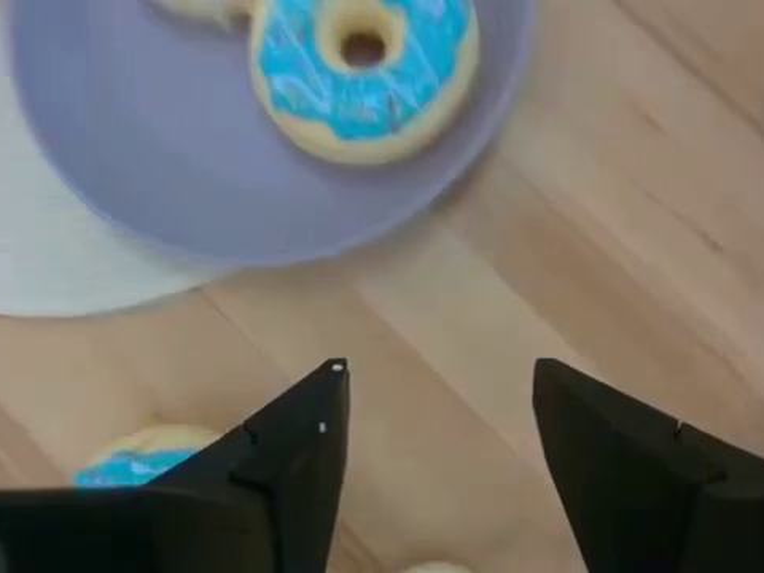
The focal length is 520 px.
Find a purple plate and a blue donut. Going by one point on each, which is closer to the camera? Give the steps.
Purple plate: pixel (171, 152), depth: about 20.7 cm
Blue donut: pixel (368, 102), depth: about 17.4 cm
Depths: 17.4 < 20.7
Answer: blue donut
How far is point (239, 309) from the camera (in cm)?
20.6
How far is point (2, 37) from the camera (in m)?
0.22
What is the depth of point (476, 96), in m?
0.19
